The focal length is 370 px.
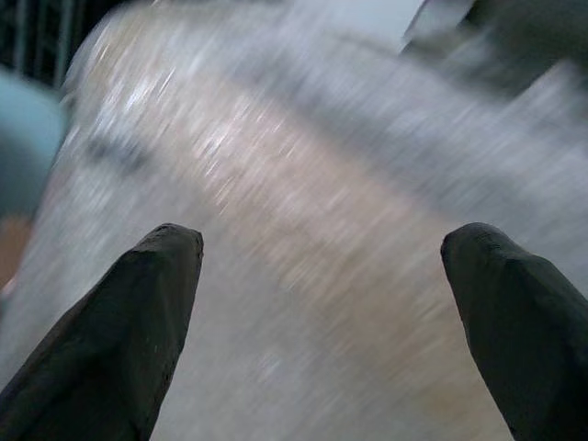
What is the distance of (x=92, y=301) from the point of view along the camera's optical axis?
63mm

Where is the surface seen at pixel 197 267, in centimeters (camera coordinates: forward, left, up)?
(10.6, 2.7, -1.5)

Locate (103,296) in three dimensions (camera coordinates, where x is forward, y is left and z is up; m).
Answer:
(0.064, 0.033, -0.014)

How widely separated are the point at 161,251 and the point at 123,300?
0.050ft

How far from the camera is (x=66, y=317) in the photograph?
62 mm

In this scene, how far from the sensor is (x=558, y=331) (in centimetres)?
6.0

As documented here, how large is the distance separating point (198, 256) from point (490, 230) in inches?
3.06

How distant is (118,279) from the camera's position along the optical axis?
0.067m

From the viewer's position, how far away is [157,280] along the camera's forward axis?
6.9cm

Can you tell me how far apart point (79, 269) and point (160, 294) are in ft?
0.479

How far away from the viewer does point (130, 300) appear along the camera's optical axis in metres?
0.063

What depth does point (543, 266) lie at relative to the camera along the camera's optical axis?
2.80 inches

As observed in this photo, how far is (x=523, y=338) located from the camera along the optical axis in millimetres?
69

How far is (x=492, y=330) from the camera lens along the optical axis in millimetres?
78

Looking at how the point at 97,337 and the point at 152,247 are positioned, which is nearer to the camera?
the point at 97,337

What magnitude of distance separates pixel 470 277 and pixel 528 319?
2.0cm

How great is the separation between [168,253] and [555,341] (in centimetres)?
7.2

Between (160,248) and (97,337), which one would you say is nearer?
(97,337)

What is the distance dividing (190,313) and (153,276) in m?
0.033

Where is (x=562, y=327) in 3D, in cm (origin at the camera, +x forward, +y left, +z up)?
(6.0, -4.4, -1.8)
